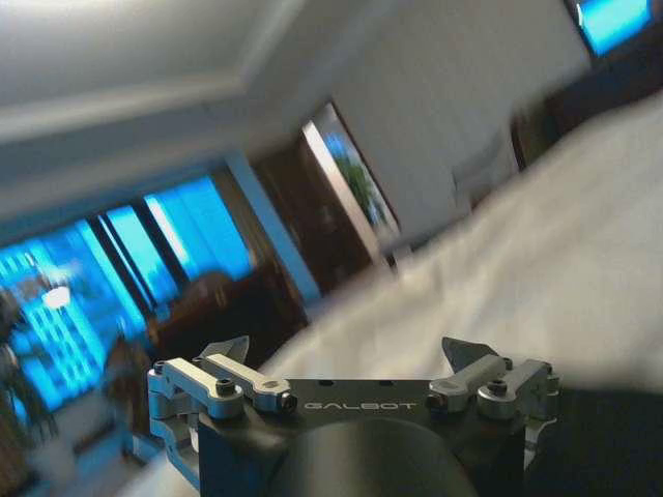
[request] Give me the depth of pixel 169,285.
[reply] It's about 158.7in away.
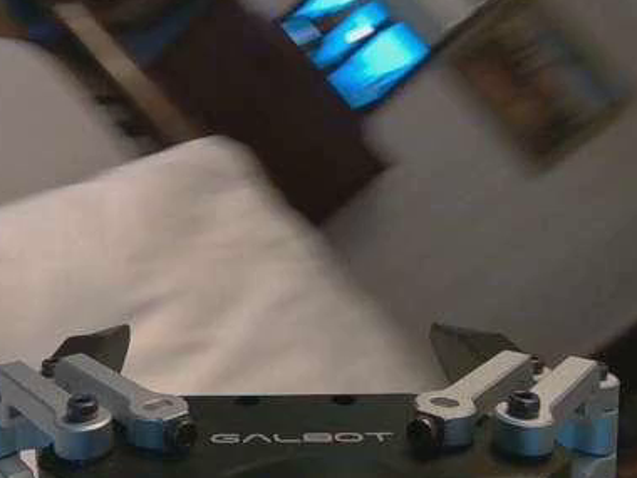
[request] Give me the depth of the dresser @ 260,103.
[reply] It's about 119.2in away.
